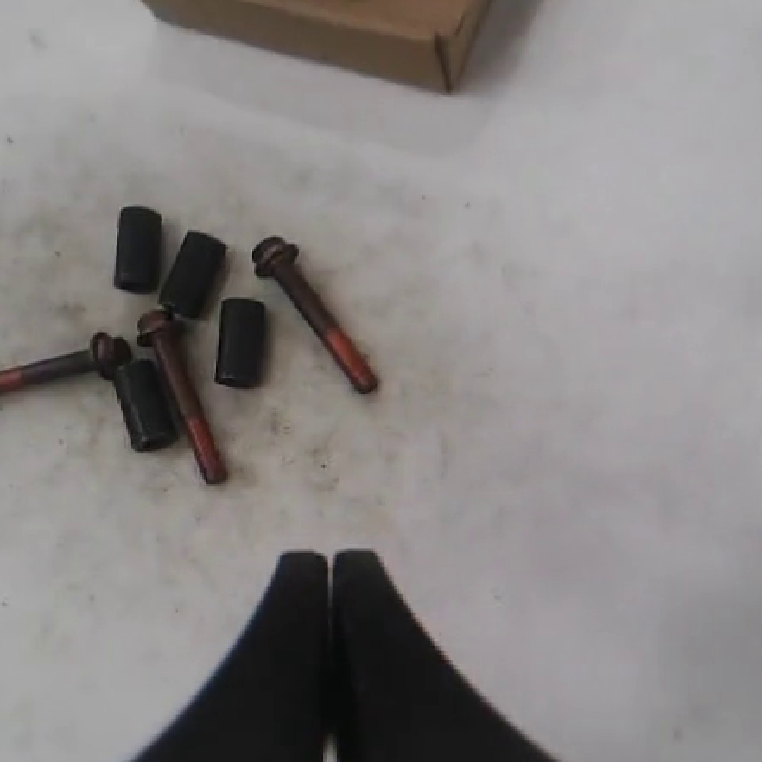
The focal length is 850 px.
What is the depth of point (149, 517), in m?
0.336
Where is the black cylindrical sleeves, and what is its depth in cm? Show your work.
Position in the image: (239, 339)
Edges: (239, 388), (247, 300)
Size in pixels = √((247 - 239)² + (388 - 300)²) = 88 px
Physical size ≈ 3.5 cm
Distance from the camera = focal length × physical size / size in pixels = 850 × 3.5 / 88 = 33.8 cm
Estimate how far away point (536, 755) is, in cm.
7.1
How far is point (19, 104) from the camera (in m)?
0.405
